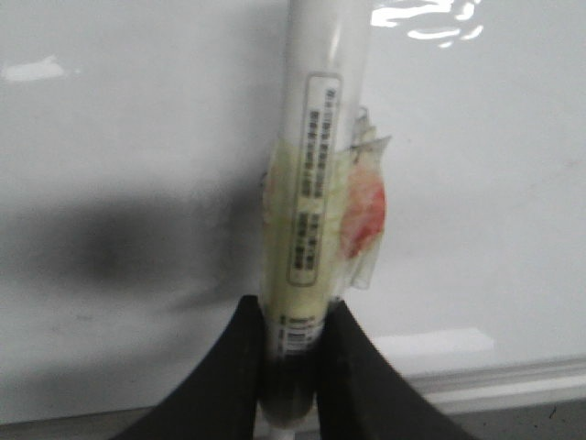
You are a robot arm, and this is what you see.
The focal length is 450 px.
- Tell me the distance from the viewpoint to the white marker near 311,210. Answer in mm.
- Looks like 86 mm.
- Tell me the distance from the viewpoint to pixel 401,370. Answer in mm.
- Looks like 160 mm.
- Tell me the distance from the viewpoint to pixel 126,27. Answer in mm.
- Looks like 104 mm.
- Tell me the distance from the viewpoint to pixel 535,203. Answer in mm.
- Looks like 131 mm.
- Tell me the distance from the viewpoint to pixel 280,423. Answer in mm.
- Looks like 99 mm.
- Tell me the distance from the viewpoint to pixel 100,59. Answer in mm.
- Looks like 107 mm.
